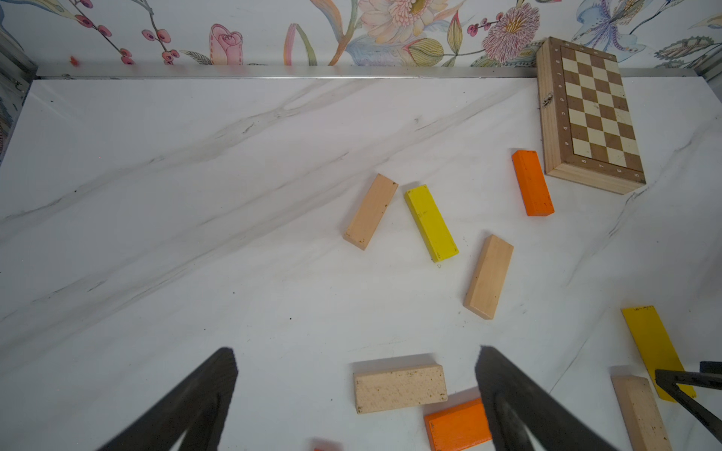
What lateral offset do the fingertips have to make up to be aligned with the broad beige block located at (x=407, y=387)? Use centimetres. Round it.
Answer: 5 cm to the right
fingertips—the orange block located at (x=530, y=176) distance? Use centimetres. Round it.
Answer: 36 cm
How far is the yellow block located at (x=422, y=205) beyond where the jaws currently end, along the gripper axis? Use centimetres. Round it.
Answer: 22 cm
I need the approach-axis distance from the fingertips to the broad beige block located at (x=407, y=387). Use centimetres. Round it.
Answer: 9 cm
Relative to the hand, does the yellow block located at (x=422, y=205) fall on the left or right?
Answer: right
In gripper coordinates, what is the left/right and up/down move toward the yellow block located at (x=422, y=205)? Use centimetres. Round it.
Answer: 8 cm to the right, then 4 cm down
